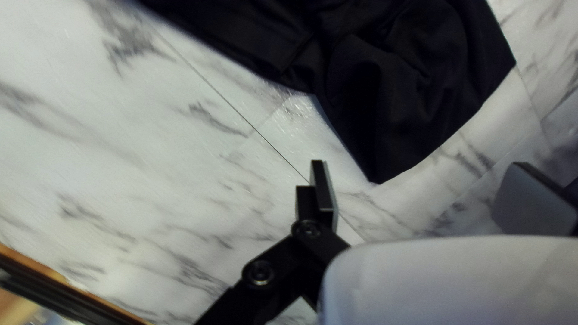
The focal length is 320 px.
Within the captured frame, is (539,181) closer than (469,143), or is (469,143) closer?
(539,181)

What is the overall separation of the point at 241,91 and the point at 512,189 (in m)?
0.261

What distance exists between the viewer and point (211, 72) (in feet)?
1.055

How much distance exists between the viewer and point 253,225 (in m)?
0.402

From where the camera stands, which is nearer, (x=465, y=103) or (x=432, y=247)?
(x=432, y=247)

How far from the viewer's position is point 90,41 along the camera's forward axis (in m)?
0.284

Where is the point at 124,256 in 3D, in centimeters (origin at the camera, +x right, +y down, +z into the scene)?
(-18.3, 10.9, 36.8)

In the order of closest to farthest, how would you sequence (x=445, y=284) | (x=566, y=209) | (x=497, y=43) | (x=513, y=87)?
(x=445, y=284), (x=566, y=209), (x=497, y=43), (x=513, y=87)

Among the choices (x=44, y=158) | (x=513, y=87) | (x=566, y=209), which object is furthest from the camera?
(x=513, y=87)

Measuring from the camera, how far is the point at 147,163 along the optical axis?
1.104 feet

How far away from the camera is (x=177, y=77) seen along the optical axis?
12.39 inches

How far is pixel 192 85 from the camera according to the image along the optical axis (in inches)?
12.64

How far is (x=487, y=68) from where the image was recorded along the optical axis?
0.379 meters

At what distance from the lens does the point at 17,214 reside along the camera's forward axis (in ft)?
1.048

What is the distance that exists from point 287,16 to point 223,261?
0.299 meters

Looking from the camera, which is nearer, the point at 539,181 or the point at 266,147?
the point at 539,181

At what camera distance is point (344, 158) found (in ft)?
1.325

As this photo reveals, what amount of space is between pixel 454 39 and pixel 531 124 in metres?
0.250

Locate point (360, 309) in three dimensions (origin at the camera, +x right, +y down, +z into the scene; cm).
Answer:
(1.6, 2.9, 6.3)

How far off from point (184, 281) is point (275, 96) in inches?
10.20

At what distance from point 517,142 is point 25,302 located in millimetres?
682

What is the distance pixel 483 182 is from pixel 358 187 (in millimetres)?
220

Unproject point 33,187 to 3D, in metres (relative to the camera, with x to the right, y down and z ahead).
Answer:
(-0.246, 0.024, 0.314)
